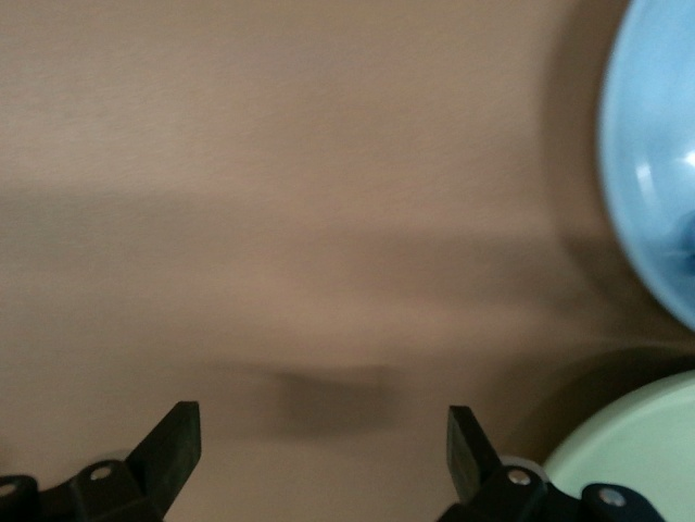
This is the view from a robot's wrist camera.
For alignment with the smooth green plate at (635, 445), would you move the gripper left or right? Confirmed: right.
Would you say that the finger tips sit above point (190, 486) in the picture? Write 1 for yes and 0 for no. 1.
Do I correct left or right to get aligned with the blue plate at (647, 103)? The blue plate at (647, 103)? right.
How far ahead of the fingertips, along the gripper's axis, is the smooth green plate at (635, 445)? Approximately 3 cm.
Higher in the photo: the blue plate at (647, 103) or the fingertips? The blue plate at (647, 103) is higher in the photo.
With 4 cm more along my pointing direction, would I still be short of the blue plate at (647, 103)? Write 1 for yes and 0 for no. 0
